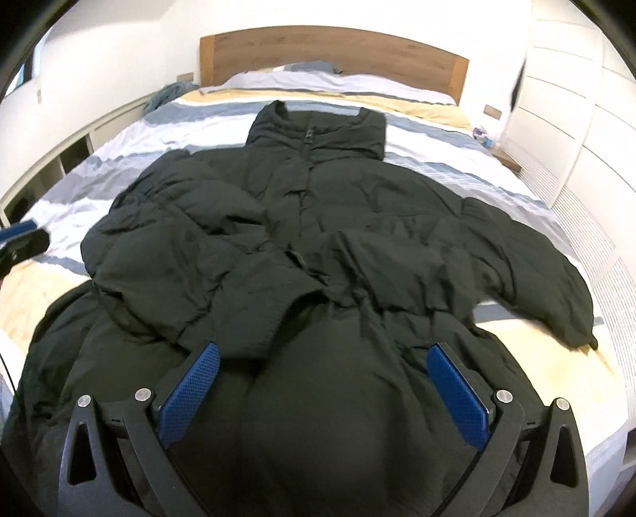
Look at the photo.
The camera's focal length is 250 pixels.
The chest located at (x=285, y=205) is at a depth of 304 millimetres.
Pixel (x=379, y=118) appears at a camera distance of 448 millimetres.
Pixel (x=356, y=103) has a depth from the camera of 959 millimetres.
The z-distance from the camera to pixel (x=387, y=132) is 670 millimetres.
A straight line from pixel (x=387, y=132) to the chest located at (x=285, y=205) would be 574 millimetres long.
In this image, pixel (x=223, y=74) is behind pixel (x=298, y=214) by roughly 871 millimetres.
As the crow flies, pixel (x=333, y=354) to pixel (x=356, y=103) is 1184 millimetres.
